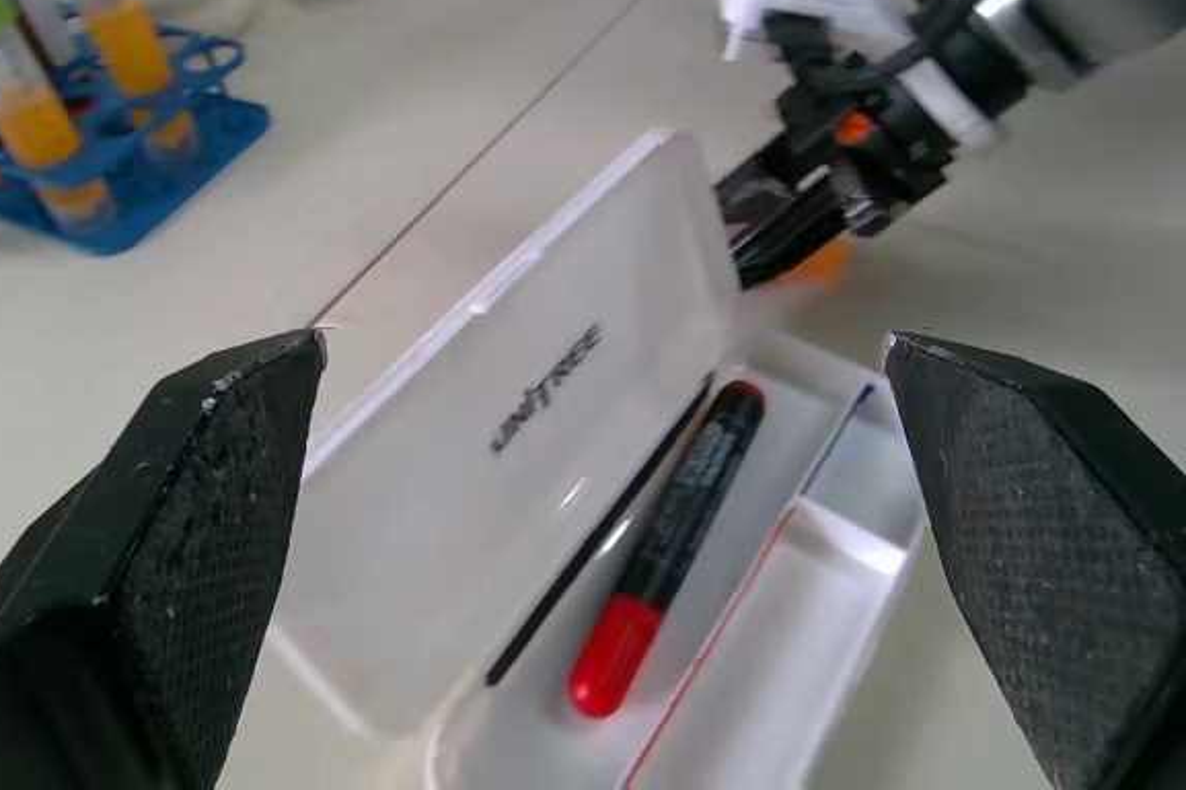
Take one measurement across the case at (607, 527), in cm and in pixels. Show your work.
Actual size: about 15.9 cm
Edges: (427, 336), (819, 752)
Size in pixels = sqrt((819 - 427)^2 + (752 - 336)^2) = 572 px
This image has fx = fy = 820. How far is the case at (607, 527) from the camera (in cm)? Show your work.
Distance = focal length * actual size / size in pixels = 820 * 15.9 / 572 = 22.8 cm
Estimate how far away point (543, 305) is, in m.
0.237
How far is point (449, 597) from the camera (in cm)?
22.5
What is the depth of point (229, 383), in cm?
7.5
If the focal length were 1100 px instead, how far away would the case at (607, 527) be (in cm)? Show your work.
Distance = focal length * actual size / size in pixels = 1100 * 15.9 / 572 = 30.6 cm
